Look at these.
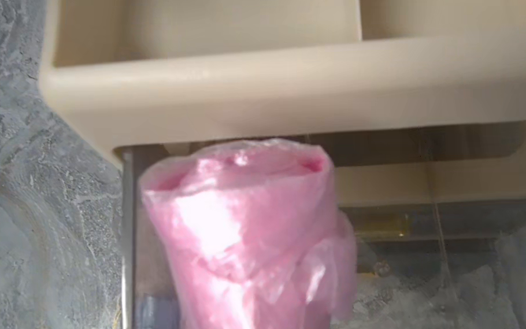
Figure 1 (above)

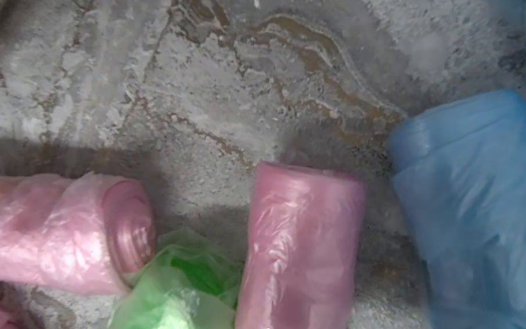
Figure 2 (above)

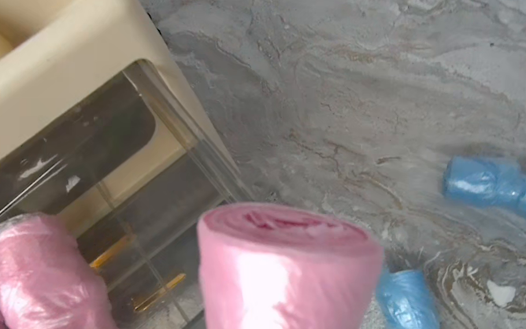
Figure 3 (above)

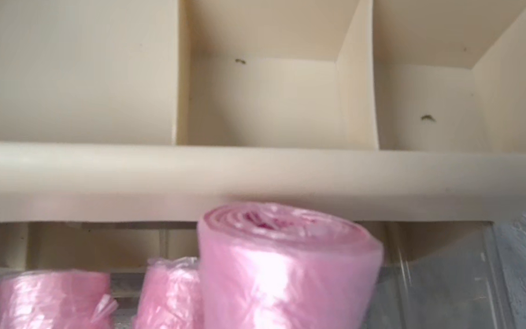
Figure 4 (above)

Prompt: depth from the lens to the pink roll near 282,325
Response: 69 millimeters.

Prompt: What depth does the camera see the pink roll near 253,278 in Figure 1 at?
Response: 74 millimeters.

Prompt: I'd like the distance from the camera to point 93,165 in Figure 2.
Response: 173 millimeters.

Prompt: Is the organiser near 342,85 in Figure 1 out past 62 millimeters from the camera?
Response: Yes.

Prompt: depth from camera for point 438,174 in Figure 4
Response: 101 millimeters.

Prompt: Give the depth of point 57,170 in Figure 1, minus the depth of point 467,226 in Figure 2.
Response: 299 millimeters.

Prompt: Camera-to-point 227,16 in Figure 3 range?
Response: 512 millimeters.

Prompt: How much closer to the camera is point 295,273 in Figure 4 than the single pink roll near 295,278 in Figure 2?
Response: 51 millimeters.

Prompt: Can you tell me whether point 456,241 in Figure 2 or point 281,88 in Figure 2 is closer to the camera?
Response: Point 456,241 in Figure 2.

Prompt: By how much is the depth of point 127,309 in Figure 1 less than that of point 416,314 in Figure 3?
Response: 166 millimeters.

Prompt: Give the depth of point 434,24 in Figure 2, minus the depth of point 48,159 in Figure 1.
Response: -273 millimeters.

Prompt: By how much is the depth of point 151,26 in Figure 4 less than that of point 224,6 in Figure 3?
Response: 384 millimeters.

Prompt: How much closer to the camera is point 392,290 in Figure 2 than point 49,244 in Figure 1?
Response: 233 millimeters.

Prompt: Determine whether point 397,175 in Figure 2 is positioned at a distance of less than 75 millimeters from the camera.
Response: No.

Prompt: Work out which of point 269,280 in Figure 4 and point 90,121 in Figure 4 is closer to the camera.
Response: Point 269,280 in Figure 4.

